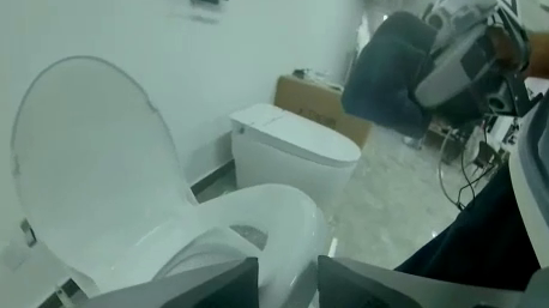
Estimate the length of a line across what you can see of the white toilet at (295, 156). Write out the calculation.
True size ≈ 62.8 cm
Endpoints: (233, 140), (352, 172)
Apparent size = √((352 - 233)² + (172 - 140)²) = 123 px
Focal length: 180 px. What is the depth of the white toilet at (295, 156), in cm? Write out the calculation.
Depth = focal length · true size / apparent size = 180 · 62.8 / 123 = 91.9 cm
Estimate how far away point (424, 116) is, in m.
0.111
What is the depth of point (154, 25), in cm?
45.1
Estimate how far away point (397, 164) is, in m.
2.019
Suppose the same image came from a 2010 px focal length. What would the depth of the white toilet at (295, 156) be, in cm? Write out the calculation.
Depth = focal length · true size / apparent size = 2010 · 62.8 / 123 = 1026.2 cm
